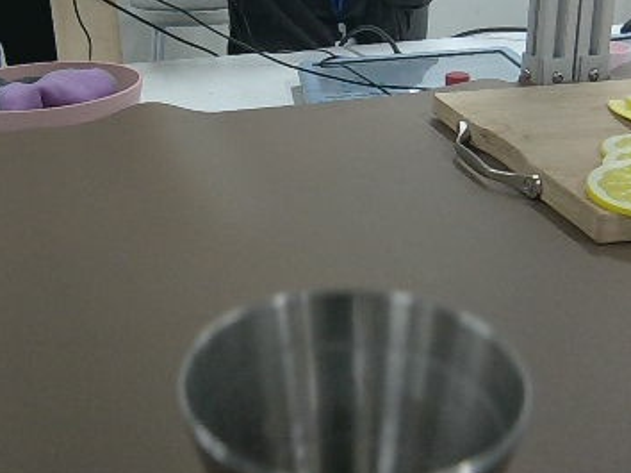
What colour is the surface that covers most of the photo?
Greyish brown
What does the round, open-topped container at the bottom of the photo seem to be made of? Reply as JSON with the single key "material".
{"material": "metal"}
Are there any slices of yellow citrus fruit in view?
Yes, at the right edge
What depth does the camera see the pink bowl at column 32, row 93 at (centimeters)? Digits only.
73.2
